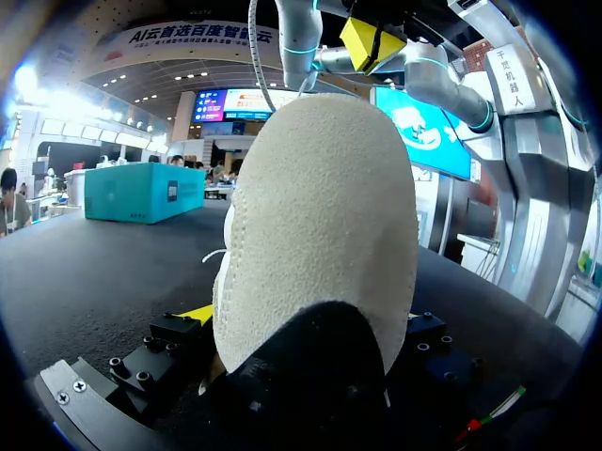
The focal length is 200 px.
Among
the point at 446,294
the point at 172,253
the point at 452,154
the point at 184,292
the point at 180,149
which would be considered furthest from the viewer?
the point at 180,149

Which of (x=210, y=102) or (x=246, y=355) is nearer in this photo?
(x=246, y=355)

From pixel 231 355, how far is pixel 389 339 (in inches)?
2.10

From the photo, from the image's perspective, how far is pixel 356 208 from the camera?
5.4 centimetres

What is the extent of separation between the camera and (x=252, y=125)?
622.8 centimetres

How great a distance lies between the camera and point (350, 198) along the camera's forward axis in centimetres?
5.4

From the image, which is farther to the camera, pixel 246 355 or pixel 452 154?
pixel 452 154

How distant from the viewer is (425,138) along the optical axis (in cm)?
131.0

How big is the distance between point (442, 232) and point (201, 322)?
217.4 centimetres

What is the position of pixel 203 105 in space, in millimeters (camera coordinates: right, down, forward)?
(-3413, -4450, 5489)

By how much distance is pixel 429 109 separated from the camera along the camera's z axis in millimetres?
1247

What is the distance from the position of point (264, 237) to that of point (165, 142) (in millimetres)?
7547

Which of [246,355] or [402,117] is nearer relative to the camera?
[246,355]

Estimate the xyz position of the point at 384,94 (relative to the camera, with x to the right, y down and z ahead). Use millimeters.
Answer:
(713, -1141, 1273)

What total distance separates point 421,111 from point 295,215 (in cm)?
192.0

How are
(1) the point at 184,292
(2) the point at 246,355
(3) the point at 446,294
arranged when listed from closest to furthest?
(2) the point at 246,355 < (1) the point at 184,292 < (3) the point at 446,294

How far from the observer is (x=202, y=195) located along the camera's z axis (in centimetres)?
68.3

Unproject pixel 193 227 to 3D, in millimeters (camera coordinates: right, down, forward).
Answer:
(-226, -5, 383)

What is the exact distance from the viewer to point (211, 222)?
455 millimetres

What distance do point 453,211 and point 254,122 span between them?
6713 millimetres

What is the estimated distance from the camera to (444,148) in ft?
4.273

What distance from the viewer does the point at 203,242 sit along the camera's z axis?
0.298 metres

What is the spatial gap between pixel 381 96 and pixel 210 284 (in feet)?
5.863
